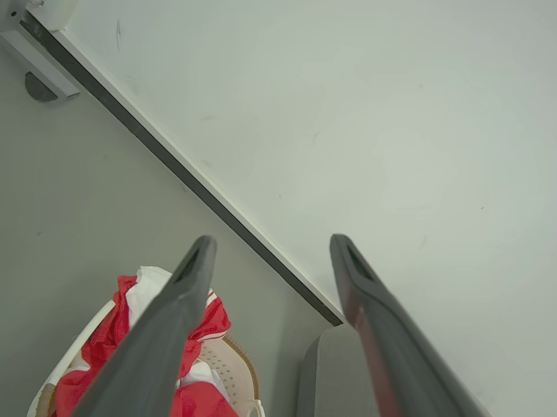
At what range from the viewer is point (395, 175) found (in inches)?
28.33

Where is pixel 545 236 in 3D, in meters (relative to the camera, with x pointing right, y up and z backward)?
(0.699, -0.074, -0.741)

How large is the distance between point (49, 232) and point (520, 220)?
105.5 centimetres

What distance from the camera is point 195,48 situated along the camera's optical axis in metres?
0.630

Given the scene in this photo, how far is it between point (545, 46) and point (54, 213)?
3.215 ft

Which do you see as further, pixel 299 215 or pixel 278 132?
pixel 299 215

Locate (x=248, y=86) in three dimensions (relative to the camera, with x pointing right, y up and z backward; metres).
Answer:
(-0.070, 0.281, -0.658)

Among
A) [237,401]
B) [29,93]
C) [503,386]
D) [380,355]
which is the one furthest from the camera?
[503,386]

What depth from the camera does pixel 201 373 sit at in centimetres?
42.0

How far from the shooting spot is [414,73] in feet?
1.975

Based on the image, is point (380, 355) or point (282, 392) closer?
point (380, 355)

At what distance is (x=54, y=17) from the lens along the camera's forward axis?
1.950 feet

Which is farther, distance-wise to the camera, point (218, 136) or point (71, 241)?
point (218, 136)

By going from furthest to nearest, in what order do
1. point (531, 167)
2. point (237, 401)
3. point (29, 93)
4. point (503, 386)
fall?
point (503, 386) → point (531, 167) → point (29, 93) → point (237, 401)

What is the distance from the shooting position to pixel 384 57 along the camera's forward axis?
59.4cm

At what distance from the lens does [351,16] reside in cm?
56.5

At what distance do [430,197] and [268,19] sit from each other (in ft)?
1.846

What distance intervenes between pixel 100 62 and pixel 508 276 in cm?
124.2

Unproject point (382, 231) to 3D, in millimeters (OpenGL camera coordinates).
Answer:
(293, -65, -807)

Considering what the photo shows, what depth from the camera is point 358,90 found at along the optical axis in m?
0.632

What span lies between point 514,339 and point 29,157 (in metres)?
1.464

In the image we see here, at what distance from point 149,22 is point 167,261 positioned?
533 mm

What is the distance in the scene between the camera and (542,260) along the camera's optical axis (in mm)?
776
